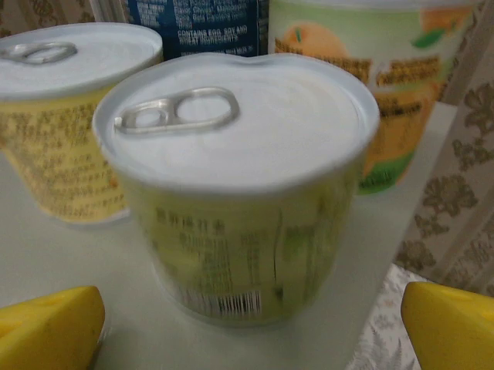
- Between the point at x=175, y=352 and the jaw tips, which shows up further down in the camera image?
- The point at x=175, y=352
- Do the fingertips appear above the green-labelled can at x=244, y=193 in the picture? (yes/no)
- No
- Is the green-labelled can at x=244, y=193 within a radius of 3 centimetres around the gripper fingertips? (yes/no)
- No
